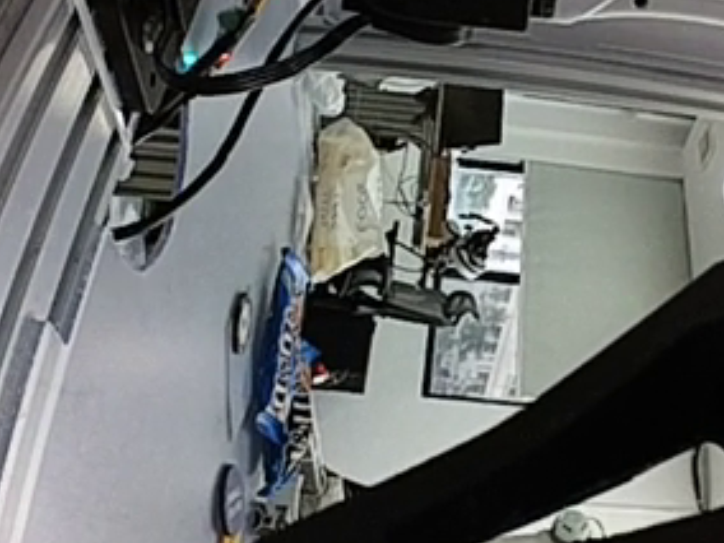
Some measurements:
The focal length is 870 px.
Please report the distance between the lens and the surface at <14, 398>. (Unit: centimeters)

24.6 centimeters

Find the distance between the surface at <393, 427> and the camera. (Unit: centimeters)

376.1 centimeters

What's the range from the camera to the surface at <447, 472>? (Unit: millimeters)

89 millimeters

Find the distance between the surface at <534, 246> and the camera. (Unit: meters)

3.817 meters

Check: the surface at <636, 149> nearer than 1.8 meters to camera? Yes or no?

no

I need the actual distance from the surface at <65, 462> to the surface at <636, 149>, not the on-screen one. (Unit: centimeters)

381.8 centimeters

